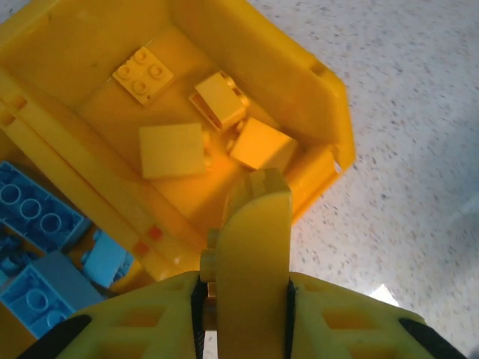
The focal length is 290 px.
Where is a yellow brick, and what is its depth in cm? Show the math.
Position in the image: (142, 75)
Edge pixels: (127, 60), (159, 91)
Size in pixels = sqrt((159 - 127)^2 + (91 - 60)^2) = 45 px
Real size ≈ 3.2 cm
Depth = focal length * real size / size in pixels = 290 * 3.2 / 45 = 20.6 cm
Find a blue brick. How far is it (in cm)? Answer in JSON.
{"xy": [50, 224], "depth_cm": 18.4}
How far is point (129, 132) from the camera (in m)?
0.21
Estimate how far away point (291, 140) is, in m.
0.20
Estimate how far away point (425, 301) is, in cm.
21.7
